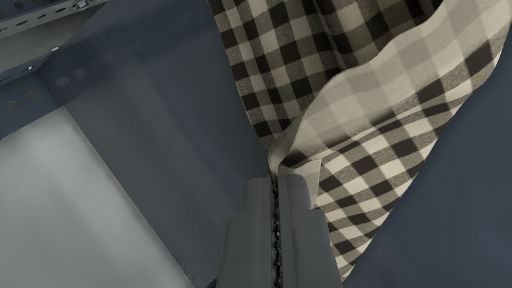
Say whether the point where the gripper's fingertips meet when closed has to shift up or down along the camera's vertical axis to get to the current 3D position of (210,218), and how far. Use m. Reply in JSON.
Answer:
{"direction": "down", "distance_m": 0.039}

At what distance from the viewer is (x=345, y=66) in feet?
0.648

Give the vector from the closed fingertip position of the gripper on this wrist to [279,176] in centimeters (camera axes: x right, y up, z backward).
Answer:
(0.1, 0.9, 0.5)

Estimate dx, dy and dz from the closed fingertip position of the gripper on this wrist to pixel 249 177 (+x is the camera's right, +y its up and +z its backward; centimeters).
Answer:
(-1.3, -0.2, -12.3)

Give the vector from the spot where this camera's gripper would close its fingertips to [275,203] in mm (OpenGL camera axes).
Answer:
(0, -3, -6)

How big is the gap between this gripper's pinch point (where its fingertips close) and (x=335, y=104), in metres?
0.043

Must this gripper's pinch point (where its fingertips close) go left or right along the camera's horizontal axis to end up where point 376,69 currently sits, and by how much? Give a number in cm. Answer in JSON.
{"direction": "right", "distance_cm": 3.5}

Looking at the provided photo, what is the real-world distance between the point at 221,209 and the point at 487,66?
0.219 meters

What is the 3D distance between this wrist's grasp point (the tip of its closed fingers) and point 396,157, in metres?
0.065

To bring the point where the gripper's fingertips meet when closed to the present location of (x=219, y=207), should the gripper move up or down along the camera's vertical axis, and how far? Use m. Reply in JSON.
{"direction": "down", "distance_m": 0.028}

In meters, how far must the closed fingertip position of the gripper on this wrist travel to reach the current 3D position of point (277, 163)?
0.017

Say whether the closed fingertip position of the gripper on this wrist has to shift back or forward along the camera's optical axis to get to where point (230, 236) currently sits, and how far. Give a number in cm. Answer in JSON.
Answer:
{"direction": "back", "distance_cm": 4.0}

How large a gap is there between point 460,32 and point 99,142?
0.302 meters

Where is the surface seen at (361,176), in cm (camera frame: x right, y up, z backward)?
(5.0, -1.5, -19.5)

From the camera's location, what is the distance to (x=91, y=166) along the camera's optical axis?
1.278 feet

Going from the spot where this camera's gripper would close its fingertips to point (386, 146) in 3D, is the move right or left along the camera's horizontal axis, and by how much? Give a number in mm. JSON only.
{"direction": "right", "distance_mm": 51}

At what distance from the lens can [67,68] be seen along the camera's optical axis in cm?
32.6

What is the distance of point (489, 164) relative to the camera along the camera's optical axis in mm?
196

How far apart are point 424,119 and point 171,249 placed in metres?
0.289

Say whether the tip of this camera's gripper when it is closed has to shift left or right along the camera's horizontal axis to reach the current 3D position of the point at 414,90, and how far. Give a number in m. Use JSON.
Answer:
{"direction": "right", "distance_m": 0.050}
